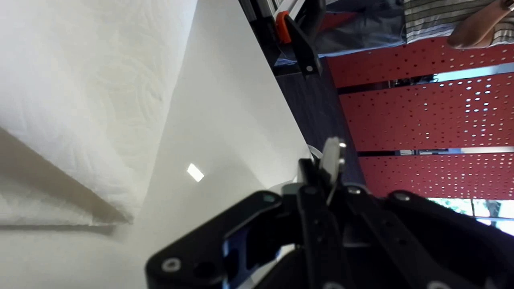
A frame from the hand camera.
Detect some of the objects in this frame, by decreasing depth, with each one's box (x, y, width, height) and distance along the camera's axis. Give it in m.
red perforated panel: [359, 153, 155, 46]; 4.182 m
red perforated panel: [340, 73, 174, 78]; 3.574 m
red perforated panel: [328, 38, 186, 50]; 3.297 m
white cloth: [0, 0, 196, 225]; 0.149 m

